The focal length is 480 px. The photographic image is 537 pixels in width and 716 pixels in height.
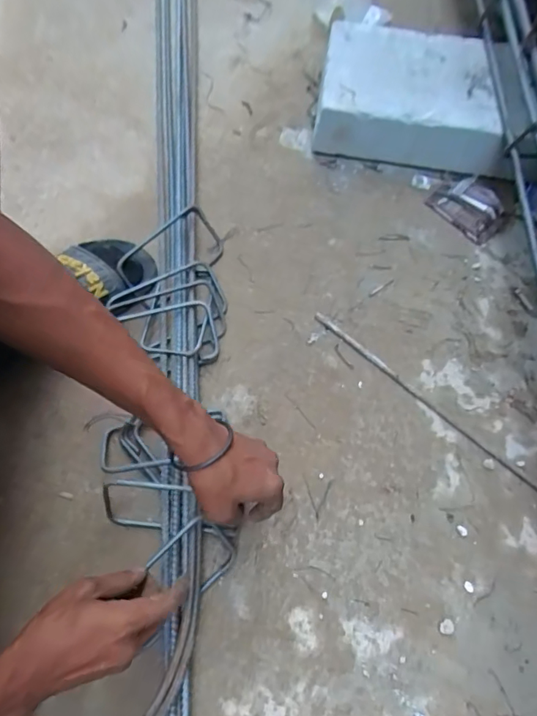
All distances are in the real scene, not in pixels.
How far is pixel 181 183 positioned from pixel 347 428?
0.407 m

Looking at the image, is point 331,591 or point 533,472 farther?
point 533,472

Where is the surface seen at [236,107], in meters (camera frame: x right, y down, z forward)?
(-0.053, -0.383, 0.763)

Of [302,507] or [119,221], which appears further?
[119,221]

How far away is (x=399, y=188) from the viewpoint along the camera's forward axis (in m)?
0.723

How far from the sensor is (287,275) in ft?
2.168

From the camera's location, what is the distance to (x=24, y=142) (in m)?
0.704

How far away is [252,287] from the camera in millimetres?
647

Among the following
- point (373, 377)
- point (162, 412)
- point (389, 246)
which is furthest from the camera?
point (389, 246)

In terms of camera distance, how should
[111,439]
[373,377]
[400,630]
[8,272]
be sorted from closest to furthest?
[8,272] → [400,630] → [111,439] → [373,377]

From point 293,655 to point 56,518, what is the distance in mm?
287

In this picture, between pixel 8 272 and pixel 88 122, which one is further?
pixel 88 122

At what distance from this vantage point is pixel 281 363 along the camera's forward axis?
2.000ft

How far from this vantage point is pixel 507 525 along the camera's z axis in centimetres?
54.7

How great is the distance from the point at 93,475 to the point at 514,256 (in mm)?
624

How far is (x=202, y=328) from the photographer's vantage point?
1.977 feet

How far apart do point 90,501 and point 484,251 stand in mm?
610

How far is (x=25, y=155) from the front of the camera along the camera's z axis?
702 millimetres

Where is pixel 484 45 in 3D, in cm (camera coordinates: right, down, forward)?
(30.5, -44.4, 74.3)

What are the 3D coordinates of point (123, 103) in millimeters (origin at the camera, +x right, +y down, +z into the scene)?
(-229, -396, 761)

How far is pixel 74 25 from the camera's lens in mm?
834

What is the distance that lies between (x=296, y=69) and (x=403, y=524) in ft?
2.292

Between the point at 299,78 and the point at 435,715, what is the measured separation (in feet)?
2.812
